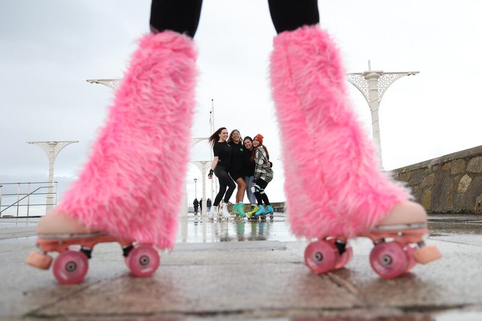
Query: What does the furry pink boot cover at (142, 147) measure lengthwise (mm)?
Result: 370
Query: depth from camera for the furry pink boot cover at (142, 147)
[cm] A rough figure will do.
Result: 97
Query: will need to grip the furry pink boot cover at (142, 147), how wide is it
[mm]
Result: 161
